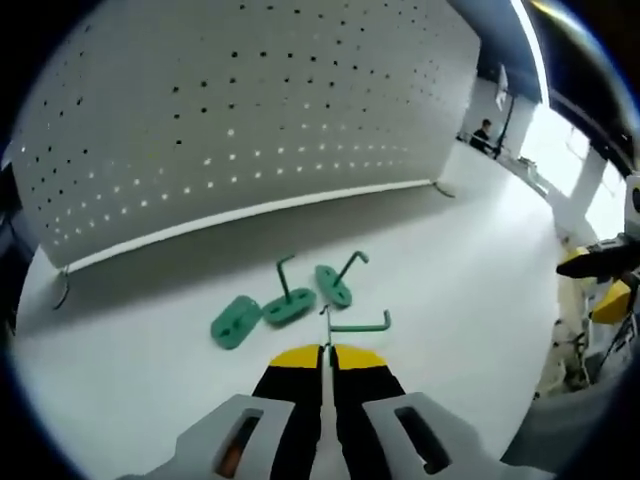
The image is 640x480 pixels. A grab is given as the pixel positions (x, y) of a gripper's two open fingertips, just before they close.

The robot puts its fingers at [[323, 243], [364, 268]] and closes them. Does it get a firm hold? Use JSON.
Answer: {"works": false, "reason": "slips"}

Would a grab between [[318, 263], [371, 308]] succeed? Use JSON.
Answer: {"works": true}

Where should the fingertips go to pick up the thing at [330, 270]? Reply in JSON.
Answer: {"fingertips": [[321, 259], [369, 310]]}

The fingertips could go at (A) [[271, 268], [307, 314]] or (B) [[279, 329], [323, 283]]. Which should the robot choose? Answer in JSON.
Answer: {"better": "A", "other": "misses"}

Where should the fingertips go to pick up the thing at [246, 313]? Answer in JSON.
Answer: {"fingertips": [[266, 269], [302, 319]]}

